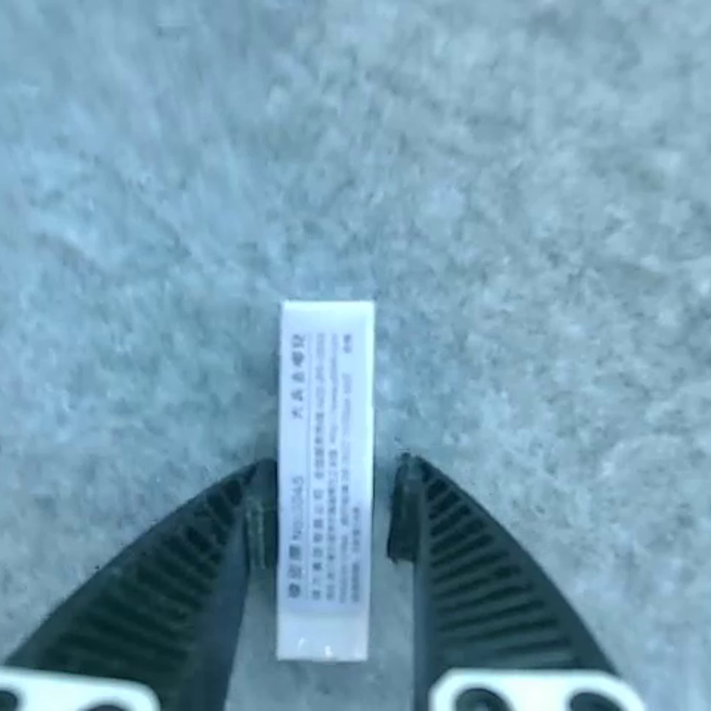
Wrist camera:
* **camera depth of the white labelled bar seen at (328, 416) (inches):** 4.4
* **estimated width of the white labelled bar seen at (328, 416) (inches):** 0.6
